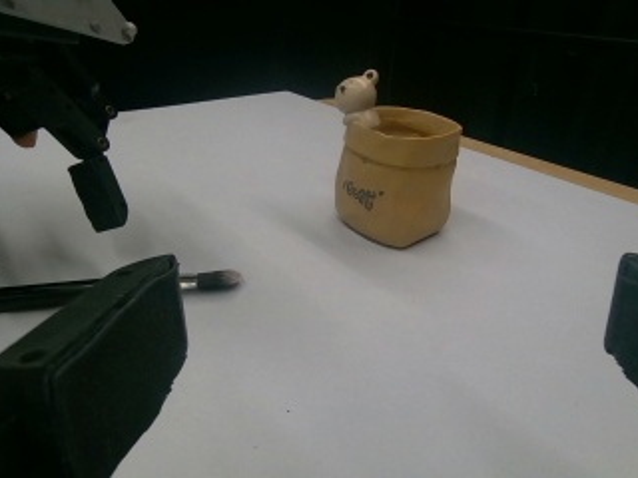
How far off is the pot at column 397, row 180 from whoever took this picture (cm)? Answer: Approximately 26.9 cm.
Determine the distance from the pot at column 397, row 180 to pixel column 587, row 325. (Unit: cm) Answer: About 13.7 cm.
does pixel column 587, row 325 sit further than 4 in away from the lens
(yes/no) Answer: Yes
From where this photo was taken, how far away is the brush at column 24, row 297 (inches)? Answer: 9.3 in, roughly.
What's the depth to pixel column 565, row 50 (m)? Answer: 1.032 m from the camera.
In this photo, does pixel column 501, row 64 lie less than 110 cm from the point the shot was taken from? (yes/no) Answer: No
